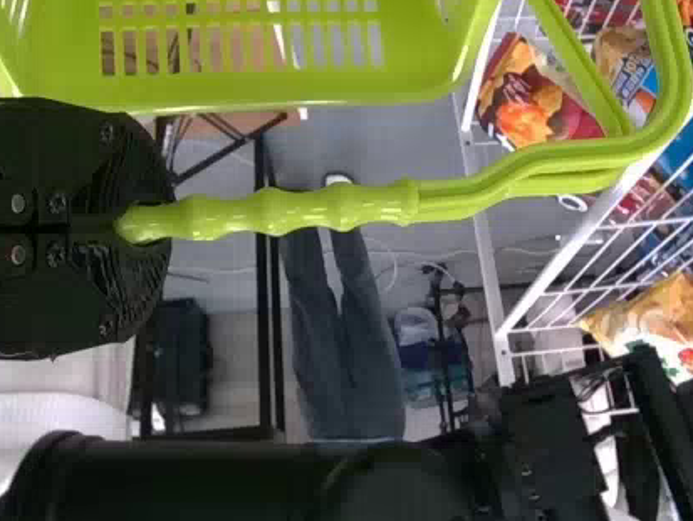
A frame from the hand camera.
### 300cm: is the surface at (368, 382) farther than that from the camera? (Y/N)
N

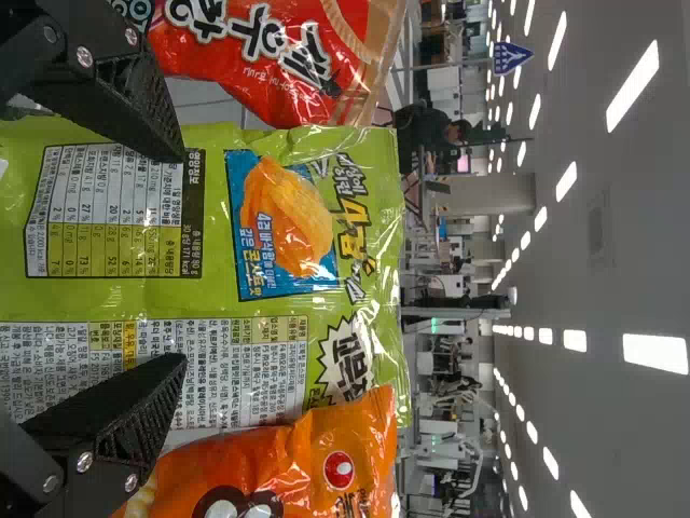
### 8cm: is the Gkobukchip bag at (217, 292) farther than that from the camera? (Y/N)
Y

